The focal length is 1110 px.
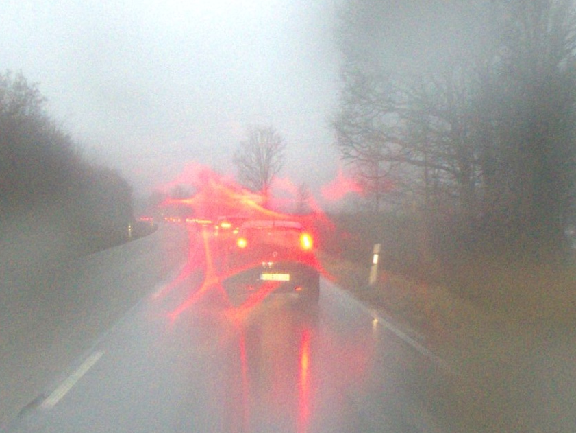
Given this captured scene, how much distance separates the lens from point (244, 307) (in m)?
18.9

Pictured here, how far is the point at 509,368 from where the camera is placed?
11.6 metres

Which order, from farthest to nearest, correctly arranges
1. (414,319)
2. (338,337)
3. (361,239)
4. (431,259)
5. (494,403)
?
(431,259), (361,239), (338,337), (414,319), (494,403)

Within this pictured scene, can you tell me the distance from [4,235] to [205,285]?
2868cm

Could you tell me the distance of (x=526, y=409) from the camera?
32.3ft

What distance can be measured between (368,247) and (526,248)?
23.2m

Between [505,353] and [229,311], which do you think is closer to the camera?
[505,353]

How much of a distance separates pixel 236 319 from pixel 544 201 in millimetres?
40706

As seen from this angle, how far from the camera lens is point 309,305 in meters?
18.9

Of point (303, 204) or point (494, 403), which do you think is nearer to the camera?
point (494, 403)

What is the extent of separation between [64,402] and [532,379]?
445 cm

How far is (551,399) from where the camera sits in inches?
382

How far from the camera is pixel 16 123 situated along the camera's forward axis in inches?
2007

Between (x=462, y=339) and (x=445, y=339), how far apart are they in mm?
416

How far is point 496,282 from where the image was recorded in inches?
1849

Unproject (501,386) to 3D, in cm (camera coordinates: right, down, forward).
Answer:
(204, 156, 1067)

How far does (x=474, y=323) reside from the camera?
49.7ft

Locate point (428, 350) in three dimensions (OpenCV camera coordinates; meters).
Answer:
(1.68, 1.53, 13.28)

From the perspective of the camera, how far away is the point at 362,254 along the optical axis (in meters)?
24.7

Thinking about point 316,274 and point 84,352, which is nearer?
point 84,352

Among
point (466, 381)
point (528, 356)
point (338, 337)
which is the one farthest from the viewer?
point (338, 337)

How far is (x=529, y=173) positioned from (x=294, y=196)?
123 feet

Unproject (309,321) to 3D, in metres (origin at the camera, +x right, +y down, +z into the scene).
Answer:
(0.36, 1.71, 18.90)
